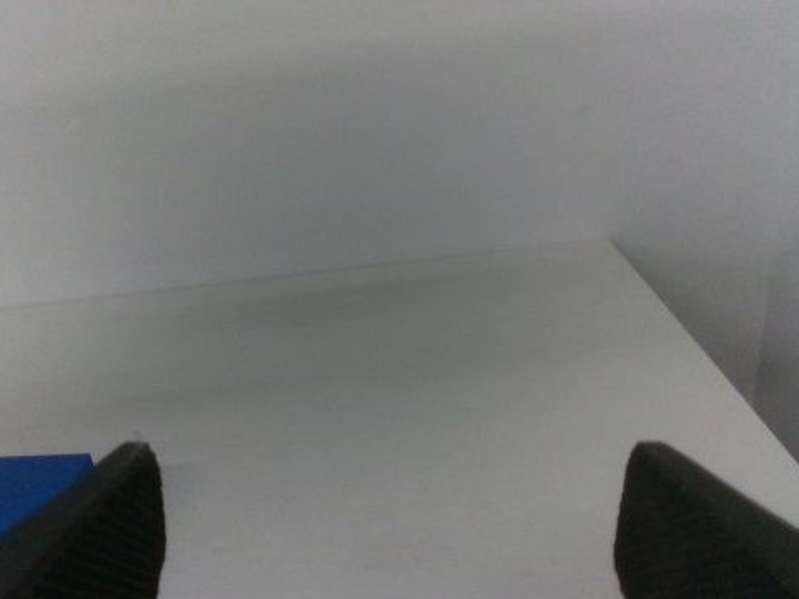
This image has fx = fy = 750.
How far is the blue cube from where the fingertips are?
roughly 28.6cm
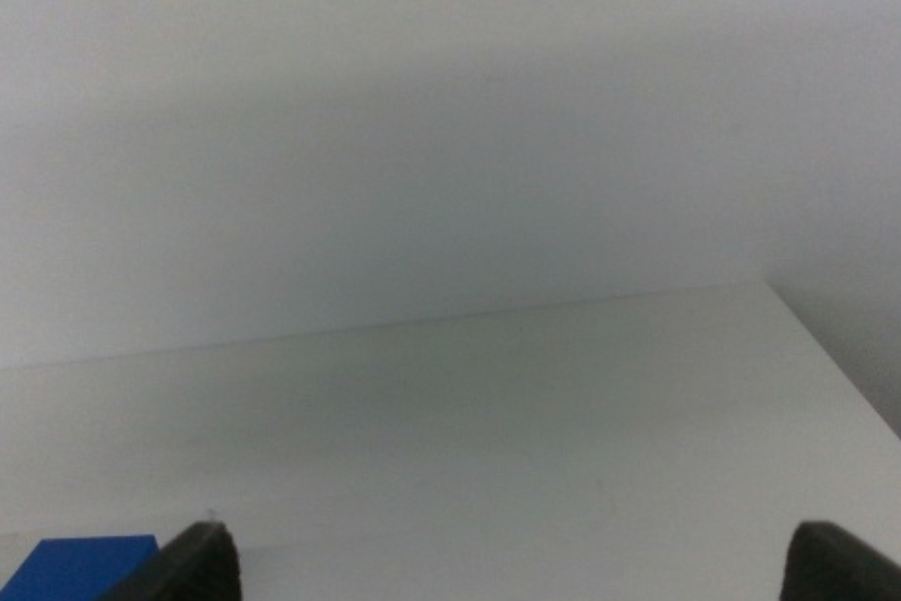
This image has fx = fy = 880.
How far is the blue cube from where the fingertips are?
roughly 28.6cm
